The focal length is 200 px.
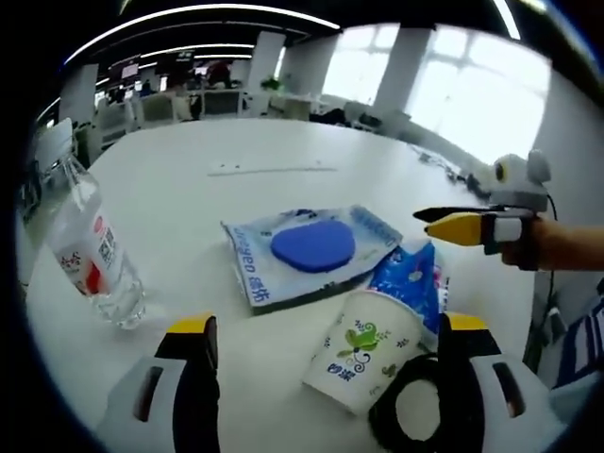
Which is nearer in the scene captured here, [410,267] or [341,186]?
[410,267]

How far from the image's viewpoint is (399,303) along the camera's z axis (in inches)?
5.16

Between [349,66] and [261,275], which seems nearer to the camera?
[261,275]

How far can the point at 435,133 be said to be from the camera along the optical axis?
1.941 meters

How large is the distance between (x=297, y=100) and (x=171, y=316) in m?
3.330

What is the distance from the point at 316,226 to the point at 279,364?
6.91 inches

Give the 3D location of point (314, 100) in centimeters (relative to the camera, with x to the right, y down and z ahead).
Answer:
(-10.2, -210.1, 268.1)

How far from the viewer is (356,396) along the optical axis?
86mm

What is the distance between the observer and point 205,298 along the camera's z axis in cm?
16.0

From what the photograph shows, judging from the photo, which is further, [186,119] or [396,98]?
[396,98]

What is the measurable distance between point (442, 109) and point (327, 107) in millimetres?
1779

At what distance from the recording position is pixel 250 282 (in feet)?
0.570

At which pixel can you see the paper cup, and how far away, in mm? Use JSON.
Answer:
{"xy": [363, 349], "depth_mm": 106}

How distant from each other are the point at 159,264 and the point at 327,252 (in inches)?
7.79

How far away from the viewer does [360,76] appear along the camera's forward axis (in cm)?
268.7

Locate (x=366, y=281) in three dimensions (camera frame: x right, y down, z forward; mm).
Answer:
(53, 57, 226)

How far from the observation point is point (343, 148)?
64.2 cm

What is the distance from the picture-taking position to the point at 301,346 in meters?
0.153
